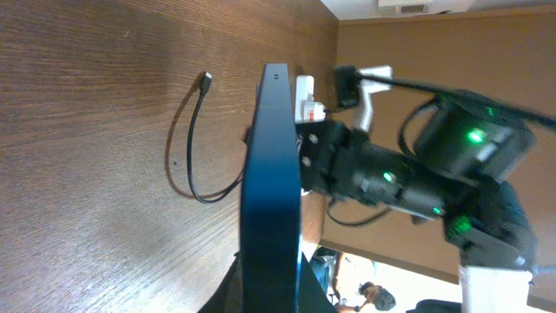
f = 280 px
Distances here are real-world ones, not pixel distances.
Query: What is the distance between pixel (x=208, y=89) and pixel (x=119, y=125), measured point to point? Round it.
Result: approximately 12 centimetres
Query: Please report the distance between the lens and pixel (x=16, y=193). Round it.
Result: approximately 18 centimetres
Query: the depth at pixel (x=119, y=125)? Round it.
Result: approximately 24 centimetres
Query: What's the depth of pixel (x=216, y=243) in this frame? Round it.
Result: approximately 40 centimetres
